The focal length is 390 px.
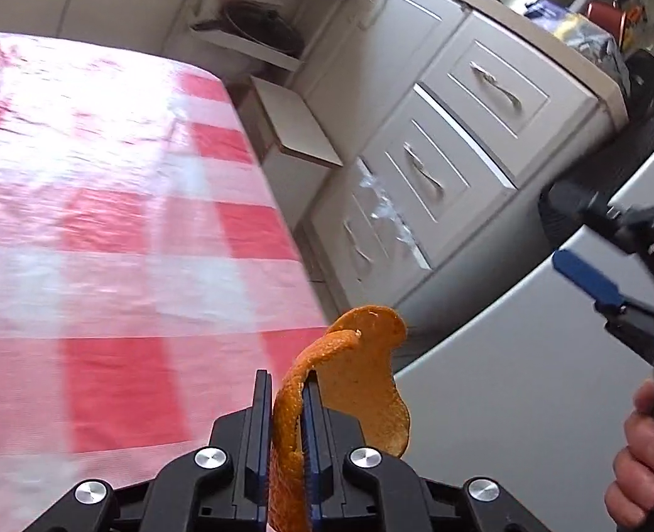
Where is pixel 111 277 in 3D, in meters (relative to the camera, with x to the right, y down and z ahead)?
(-0.115, 0.005, 0.184)

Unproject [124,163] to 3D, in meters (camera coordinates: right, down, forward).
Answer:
(-0.145, -0.077, 0.247)

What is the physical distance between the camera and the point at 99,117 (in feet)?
0.860

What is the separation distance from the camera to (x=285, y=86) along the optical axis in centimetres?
112.1

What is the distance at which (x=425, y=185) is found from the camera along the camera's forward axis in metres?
0.726

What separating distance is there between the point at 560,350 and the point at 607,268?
11.0cm

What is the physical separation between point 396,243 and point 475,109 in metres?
0.310

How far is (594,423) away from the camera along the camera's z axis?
34.0cm

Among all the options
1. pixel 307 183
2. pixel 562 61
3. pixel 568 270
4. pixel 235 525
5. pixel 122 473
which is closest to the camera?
pixel 235 525

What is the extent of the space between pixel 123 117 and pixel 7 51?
0.566ft

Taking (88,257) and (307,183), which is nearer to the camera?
(88,257)

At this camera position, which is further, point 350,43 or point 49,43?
point 350,43

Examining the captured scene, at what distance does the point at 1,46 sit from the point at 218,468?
44.4 cm

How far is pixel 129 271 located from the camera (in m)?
0.194

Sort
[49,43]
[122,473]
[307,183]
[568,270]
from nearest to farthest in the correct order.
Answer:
[122,473]
[568,270]
[49,43]
[307,183]

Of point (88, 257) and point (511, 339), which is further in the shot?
point (511, 339)

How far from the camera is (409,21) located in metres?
0.769

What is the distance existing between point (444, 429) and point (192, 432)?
439 mm

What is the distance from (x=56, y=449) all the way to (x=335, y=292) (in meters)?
0.836

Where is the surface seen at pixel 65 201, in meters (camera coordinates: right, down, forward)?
(-0.158, -0.042, 0.195)

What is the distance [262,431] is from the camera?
88 millimetres

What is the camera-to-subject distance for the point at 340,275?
89.3 centimetres

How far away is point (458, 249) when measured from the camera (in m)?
0.679
